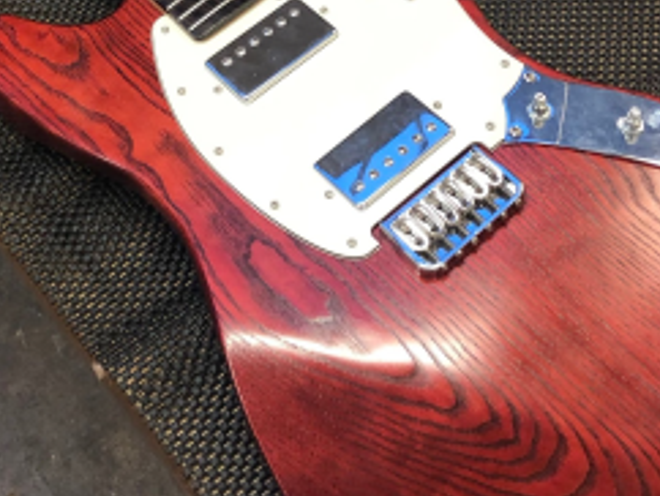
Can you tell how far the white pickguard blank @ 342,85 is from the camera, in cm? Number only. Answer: 83.0
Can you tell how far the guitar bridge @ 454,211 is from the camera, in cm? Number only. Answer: 76.8
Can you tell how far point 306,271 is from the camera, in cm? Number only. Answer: 76.4
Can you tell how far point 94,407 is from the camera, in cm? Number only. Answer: 116.0
